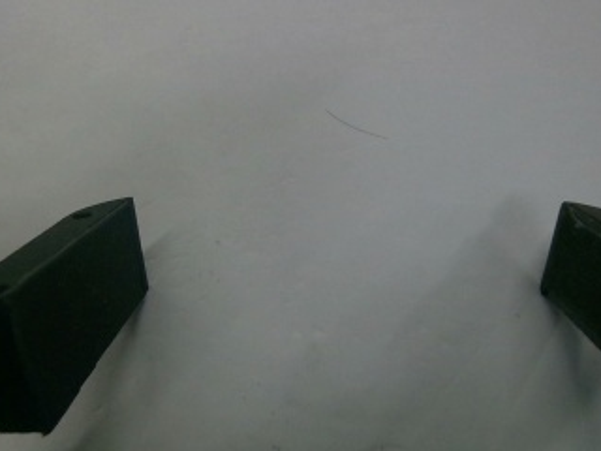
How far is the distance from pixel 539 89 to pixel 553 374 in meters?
0.084

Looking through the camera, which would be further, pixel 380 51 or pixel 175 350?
pixel 380 51

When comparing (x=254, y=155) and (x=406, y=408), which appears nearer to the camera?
(x=406, y=408)

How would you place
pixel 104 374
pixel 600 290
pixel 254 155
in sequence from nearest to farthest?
pixel 600 290, pixel 104 374, pixel 254 155

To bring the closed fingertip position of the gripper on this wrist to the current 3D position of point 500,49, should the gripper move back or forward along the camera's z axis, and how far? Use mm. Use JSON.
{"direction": "forward", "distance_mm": 20}

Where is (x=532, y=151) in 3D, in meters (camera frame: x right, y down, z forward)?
(0.065, -0.021, 0.112)

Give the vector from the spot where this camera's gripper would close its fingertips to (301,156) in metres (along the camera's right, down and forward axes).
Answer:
(-0.009, -0.014, 0.004)

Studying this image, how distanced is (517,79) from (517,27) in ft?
0.076

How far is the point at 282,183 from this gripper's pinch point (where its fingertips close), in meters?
0.015

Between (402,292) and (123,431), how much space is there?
6.7 centimetres

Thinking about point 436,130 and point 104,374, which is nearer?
point 104,374

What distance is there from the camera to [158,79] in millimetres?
123

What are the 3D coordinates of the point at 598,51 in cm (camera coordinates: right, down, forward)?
(9.6, -5.6, 12.7)

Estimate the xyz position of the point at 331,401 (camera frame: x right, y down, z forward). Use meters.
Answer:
(0.007, 0.037, 0.087)

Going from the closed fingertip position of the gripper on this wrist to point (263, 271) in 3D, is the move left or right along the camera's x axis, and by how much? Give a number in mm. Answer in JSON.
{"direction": "left", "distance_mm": 18}

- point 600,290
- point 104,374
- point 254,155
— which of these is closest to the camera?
point 600,290

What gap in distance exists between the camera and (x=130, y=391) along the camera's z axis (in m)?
0.088

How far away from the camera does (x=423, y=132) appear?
0.376 ft

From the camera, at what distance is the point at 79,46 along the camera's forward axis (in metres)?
0.129

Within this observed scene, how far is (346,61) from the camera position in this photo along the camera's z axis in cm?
12.6

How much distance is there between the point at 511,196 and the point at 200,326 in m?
0.086

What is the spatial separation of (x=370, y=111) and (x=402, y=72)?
1.9cm

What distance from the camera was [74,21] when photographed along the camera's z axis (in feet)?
0.437

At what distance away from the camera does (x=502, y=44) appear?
128 millimetres

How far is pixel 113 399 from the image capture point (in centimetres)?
8.8

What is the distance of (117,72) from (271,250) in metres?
0.075

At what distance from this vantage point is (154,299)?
9.6 cm
